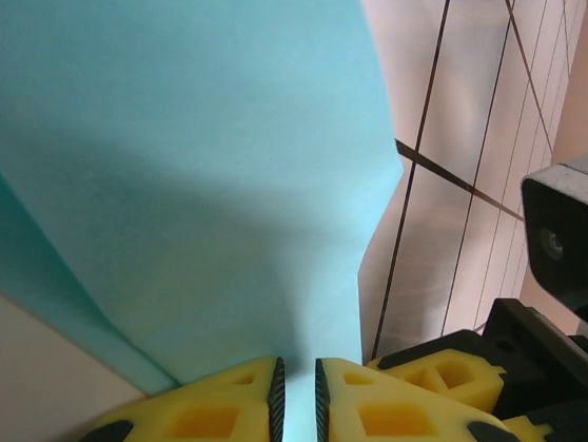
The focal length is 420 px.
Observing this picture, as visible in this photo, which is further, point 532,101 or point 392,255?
point 532,101

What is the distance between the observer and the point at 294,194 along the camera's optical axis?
9.6 centimetres

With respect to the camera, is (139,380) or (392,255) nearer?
(139,380)

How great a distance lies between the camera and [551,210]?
0.386 ft

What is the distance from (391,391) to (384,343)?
0.10m

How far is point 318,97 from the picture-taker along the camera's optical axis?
9.6cm

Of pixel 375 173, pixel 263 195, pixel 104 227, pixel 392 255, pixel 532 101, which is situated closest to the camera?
pixel 104 227

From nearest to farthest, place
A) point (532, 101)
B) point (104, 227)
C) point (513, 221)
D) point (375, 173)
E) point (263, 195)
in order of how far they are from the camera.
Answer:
point (104, 227), point (263, 195), point (375, 173), point (532, 101), point (513, 221)

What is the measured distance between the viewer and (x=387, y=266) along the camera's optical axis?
153 mm

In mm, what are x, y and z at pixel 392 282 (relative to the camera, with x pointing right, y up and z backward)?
(38, -24, -161)

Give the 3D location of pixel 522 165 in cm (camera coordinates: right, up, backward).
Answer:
(20.0, 4.9, -36.4)

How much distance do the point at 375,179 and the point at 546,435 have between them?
0.274 feet

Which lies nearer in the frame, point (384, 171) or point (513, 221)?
point (384, 171)

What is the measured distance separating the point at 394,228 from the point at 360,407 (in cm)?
9.1

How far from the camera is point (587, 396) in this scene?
0.398 feet

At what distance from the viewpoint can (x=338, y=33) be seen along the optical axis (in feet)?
0.32

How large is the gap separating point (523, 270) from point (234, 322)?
1.794 ft

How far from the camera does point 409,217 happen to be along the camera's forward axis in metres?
0.16

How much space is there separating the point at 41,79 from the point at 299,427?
0.327ft

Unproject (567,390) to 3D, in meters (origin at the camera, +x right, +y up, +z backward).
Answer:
(0.085, -0.053, -0.128)

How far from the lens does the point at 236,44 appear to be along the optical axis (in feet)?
0.24

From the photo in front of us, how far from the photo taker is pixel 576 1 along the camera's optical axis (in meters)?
0.46

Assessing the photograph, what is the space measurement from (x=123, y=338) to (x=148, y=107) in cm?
3.7
